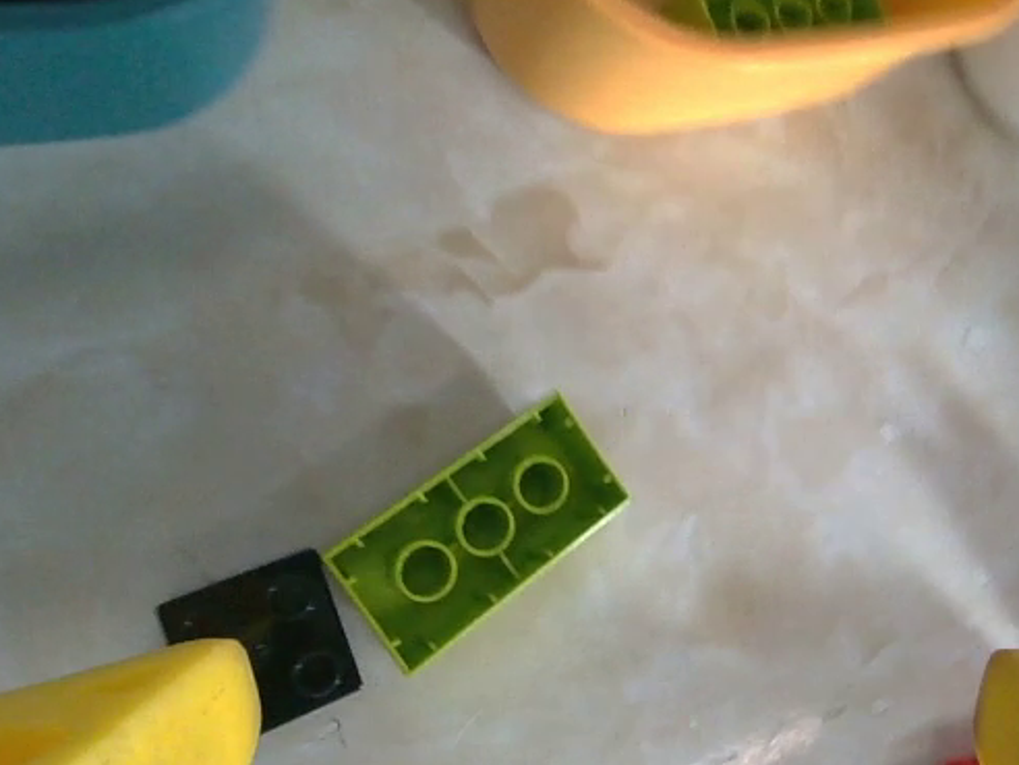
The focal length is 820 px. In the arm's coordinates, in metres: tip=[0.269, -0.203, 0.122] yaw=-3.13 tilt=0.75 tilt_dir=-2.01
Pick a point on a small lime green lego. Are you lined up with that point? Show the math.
Small lime green lego: at (454, 548)
Where the gripper would land if it went straight down: (456, 626)
Error right in the picture ≈ -0.001 m
Error up in the picture ≈ 0.017 m
Picture right, in the arm's axes = (cos(yaw), sin(yaw)) = (cos(-3.13), sin(-3.13)) = (-1.000, -0.012)
Picture up, in the arm's axes = (-sin(yaw), cos(yaw)) = (0.012, -1.000)
Move = error right × picture right + error up × picture up = -0.001 × (-1.000, -0.012) + 0.017 × (0.012, -1.000) = (0.001, -0.017) m
Target = tip + move = (0.269, -0.203) + (0.001, -0.017) = (0.270, -0.220) m
Distance to move = √(0.001² + (-0.017)²) = 0.017 m
Lined up (within 0.02 m)? 0.017 < 0.02, so yes
